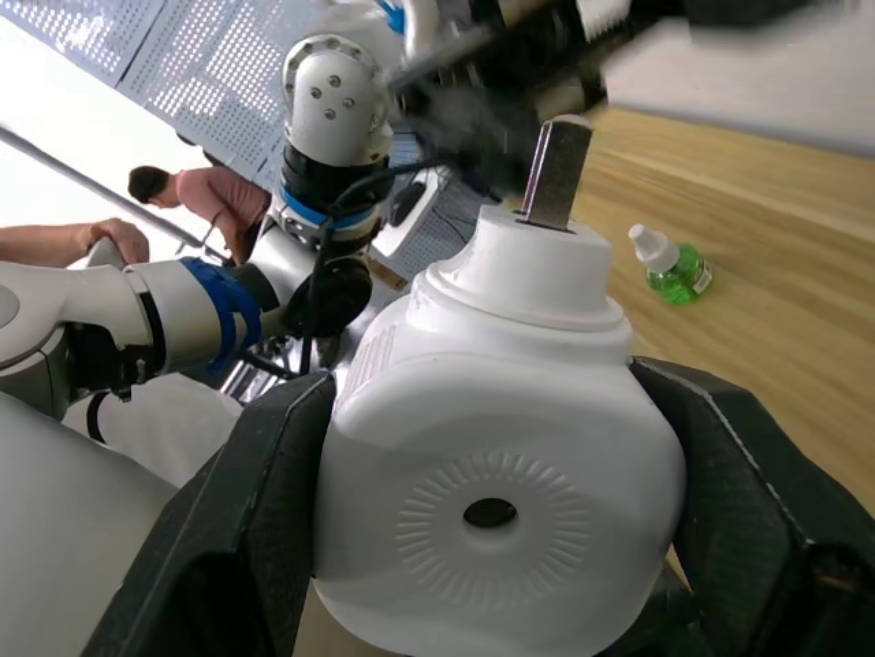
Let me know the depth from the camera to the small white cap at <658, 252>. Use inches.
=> approx. 15.9 inches
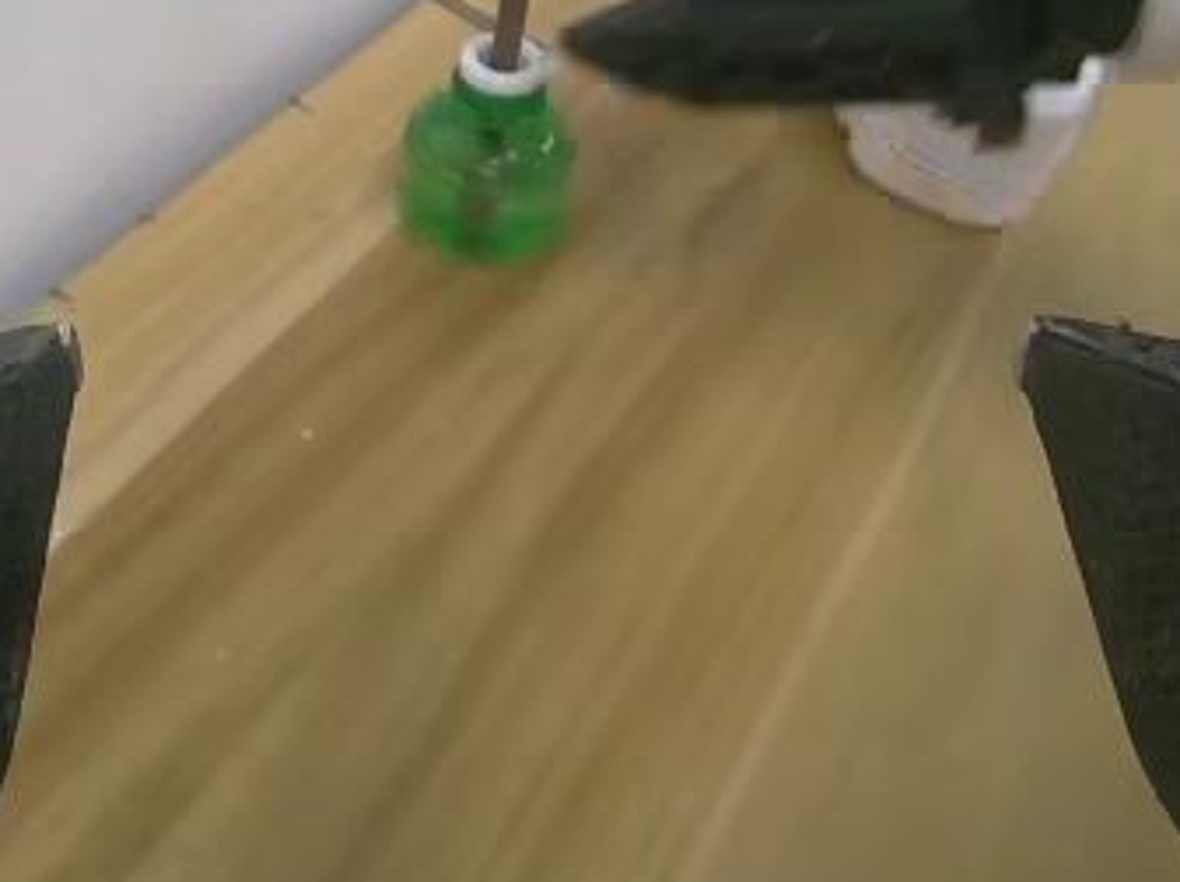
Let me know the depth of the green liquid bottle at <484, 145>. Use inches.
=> approx. 13.6 inches
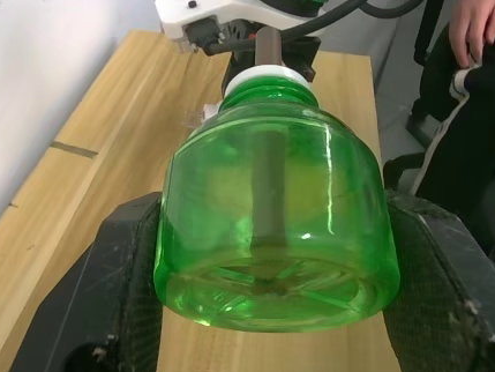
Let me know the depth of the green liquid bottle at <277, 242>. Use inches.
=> approx. 2.7 inches
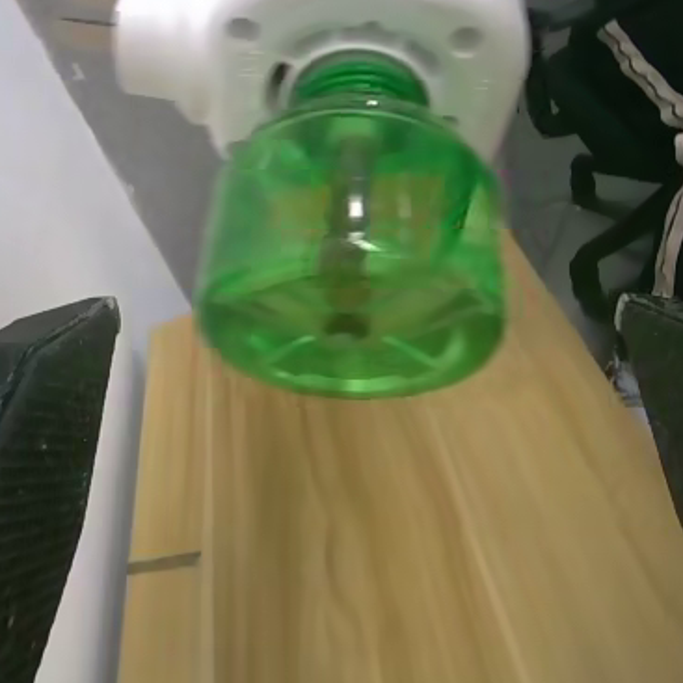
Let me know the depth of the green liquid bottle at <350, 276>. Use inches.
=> approx. 3.8 inches
